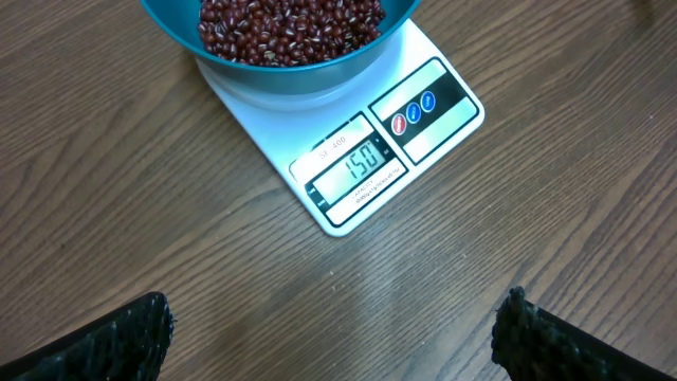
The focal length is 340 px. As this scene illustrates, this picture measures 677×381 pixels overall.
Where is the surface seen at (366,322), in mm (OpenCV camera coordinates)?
(18, 92, 241)

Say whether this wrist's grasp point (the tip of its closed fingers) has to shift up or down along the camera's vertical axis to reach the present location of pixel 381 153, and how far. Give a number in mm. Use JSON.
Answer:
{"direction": "up", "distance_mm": 61}

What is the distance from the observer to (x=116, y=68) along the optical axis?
275mm

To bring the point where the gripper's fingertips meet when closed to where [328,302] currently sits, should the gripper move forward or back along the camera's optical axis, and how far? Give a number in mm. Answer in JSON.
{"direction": "forward", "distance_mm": 148}

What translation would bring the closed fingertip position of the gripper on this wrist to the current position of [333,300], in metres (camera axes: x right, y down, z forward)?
(-0.004, 0.043, 0.148)

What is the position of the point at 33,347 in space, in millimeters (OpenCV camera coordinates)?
(-210, 106, 232)

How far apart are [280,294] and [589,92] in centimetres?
29.4

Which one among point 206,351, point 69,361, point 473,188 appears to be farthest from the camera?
point 473,188

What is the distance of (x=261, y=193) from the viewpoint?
25.7 centimetres

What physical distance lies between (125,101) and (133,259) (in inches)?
4.92

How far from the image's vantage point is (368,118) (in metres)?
0.25

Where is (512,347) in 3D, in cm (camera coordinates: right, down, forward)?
(4.7, 4.2, 9.2)

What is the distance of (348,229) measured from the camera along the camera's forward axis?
239 mm

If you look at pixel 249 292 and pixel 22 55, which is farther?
pixel 22 55

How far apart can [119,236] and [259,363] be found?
137 millimetres

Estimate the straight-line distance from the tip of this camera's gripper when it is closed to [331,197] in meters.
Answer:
0.15

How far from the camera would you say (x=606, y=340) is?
0.24m

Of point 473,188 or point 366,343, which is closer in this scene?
point 366,343

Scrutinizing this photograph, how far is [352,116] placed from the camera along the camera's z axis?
248 mm

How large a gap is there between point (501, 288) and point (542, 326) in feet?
0.61

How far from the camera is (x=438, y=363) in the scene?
237 millimetres

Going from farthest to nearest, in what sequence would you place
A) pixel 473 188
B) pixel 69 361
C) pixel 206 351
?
1. pixel 473 188
2. pixel 206 351
3. pixel 69 361

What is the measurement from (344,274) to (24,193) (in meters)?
0.24

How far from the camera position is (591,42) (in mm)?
289

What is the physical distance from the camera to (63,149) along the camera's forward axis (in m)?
0.26

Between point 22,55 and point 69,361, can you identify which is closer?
point 69,361

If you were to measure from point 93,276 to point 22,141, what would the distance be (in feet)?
0.40
